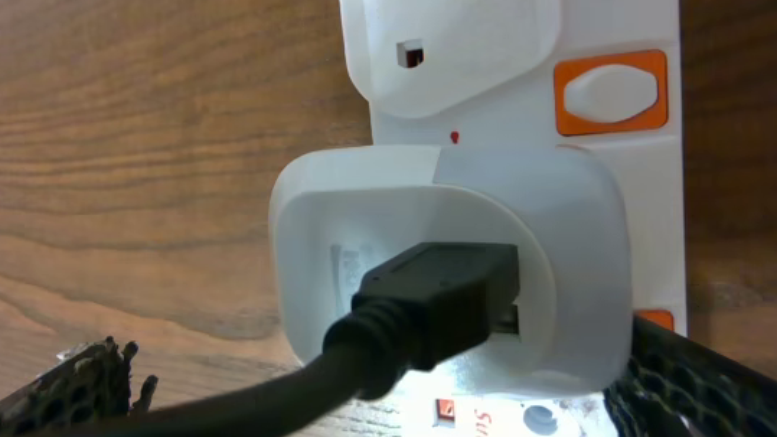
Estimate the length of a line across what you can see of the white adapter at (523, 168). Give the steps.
True span ≈ 8.0 cm
Edge pixels: (287, 168), (681, 168)
Apparent span = 681 - 287 = 394 px
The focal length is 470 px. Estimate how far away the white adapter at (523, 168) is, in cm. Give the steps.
Depth = focal length · true span / apparent span = 470 · 8.0 / 394 = 9.5 cm
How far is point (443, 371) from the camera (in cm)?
8.5
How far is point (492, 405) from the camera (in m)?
0.11
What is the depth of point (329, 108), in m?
0.15
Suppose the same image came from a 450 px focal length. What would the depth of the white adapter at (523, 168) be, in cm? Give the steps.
Depth = focal length · true span / apparent span = 450 · 8.0 / 394 = 9.1 cm
